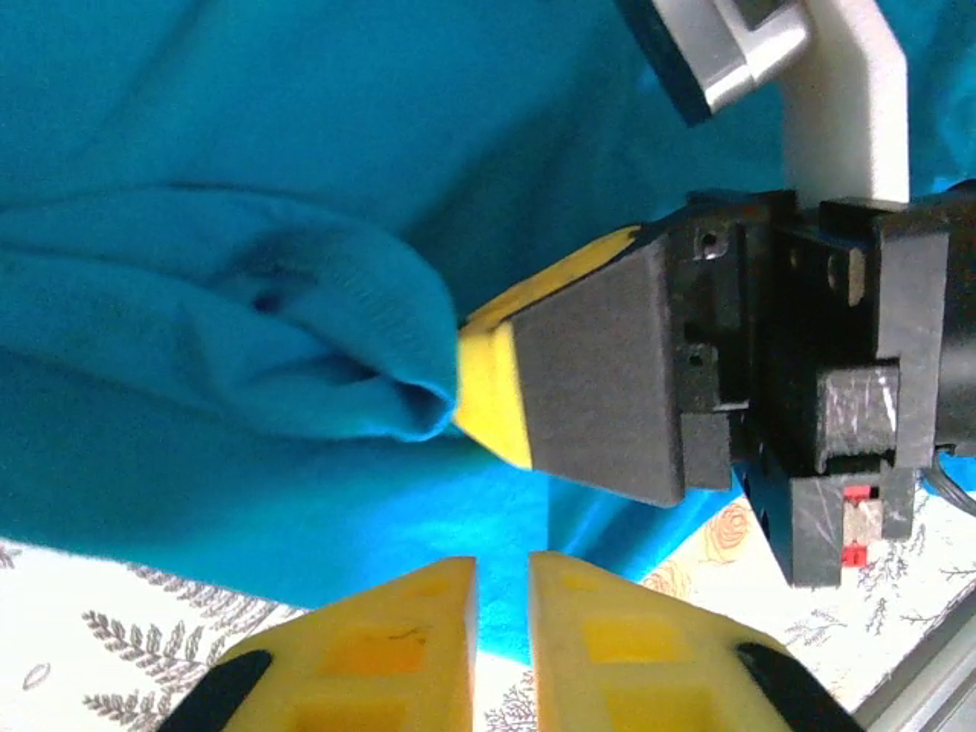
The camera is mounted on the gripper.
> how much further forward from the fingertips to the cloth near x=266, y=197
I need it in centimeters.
Roughly 8.5 centimeters.
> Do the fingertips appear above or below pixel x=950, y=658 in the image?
In the image, the fingertips are above pixel x=950, y=658.
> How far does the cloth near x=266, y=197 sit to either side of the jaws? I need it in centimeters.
Approximately 6.0 centimeters left.
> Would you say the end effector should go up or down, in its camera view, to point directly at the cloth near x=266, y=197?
Camera frame says up.
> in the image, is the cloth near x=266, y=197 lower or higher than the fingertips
In the image, the cloth near x=266, y=197 appears higher than the fingertips.
